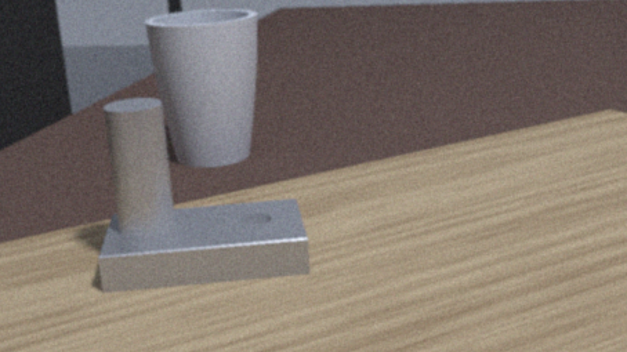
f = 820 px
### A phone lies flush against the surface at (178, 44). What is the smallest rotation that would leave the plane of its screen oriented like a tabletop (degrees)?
87 deg

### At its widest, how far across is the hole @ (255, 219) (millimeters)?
12 mm

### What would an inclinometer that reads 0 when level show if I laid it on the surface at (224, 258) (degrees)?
90 deg

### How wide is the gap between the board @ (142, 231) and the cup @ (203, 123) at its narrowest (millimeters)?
97 mm

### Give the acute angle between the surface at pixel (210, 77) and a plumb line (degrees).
6 deg

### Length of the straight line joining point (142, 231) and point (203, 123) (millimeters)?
127 mm

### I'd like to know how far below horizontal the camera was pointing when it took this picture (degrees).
19 deg

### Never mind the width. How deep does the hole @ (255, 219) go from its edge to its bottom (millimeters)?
3 mm

